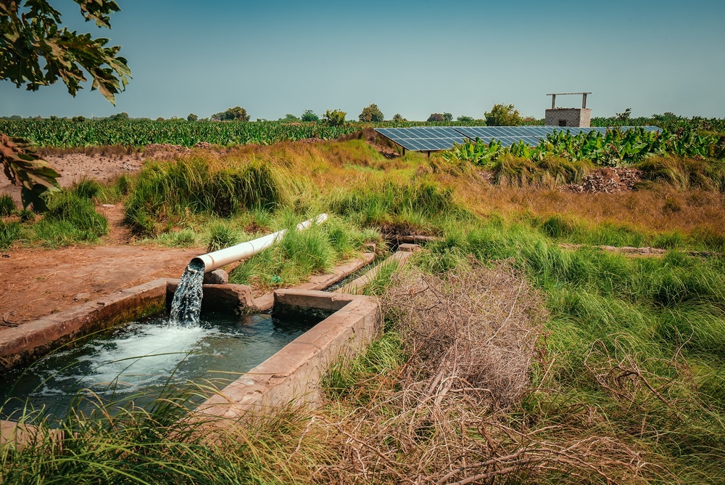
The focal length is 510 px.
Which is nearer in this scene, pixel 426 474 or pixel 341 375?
pixel 426 474

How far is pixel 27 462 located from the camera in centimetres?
183

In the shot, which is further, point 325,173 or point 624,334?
point 325,173

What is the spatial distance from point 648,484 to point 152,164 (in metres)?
9.14

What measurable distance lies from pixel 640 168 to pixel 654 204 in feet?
11.9

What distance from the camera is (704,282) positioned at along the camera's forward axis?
193 inches

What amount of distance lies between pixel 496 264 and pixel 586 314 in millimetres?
1042

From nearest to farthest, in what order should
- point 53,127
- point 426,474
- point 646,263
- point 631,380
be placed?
point 426,474 < point 631,380 < point 646,263 < point 53,127

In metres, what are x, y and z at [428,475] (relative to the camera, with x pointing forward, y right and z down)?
(2.04, 0.27, 0.93)

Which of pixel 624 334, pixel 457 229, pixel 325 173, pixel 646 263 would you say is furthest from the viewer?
pixel 325 173

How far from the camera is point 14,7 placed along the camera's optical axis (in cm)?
234

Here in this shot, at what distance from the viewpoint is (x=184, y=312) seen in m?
5.07

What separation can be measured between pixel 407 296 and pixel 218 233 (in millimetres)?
3777

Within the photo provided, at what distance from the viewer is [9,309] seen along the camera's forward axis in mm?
4770

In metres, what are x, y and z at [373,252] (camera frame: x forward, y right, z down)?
(7.44, 0.15, 0.14)

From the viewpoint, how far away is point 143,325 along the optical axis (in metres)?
4.94

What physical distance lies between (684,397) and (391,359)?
6.06 feet

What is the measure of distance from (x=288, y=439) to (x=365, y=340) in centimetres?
169

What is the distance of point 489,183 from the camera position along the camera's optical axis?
39.1 ft

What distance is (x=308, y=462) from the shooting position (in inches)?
83.9

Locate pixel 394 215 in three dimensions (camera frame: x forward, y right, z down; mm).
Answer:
(8383, 533, -437)

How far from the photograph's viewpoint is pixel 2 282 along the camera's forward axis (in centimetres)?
546

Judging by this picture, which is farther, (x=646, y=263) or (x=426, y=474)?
(x=646, y=263)
